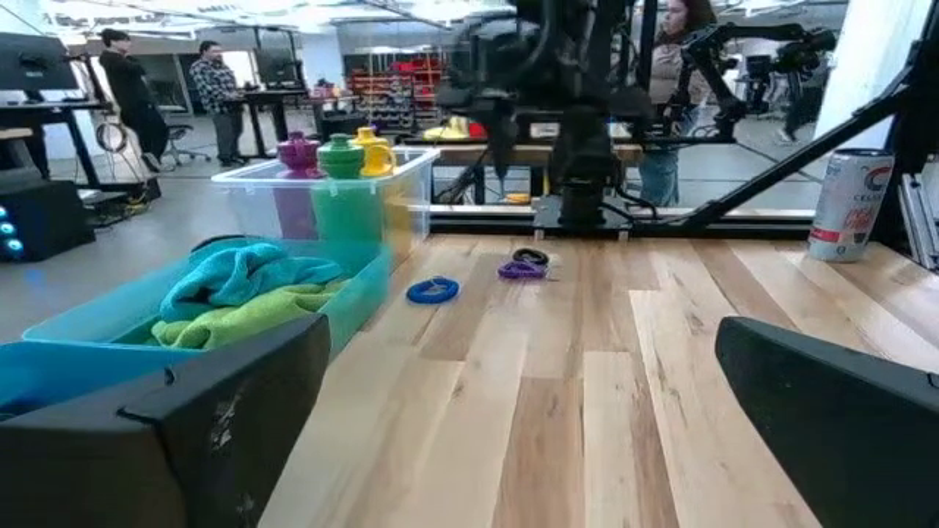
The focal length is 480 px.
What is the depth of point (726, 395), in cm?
38.8
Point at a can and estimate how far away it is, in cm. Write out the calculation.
Pixel: (859, 170)
Endpoints: (834, 260), (865, 150)
Apparent span = sqrt((865 - 834)**2 + (260 - 150)**2) = 114 px
Physical span ~ 14.9 cm
Distance from the camera = focal length * physical span / apparent span = 480 * 14.9 / 114 = 62.7 cm
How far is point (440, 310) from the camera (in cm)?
54.4
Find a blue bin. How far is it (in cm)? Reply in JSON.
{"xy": [112, 321], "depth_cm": 44.5}
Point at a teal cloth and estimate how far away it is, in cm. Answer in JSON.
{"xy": [236, 273], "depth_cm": 44.9}
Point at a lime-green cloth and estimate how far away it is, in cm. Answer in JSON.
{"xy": [223, 324], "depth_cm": 39.8}
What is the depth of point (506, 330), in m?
0.497
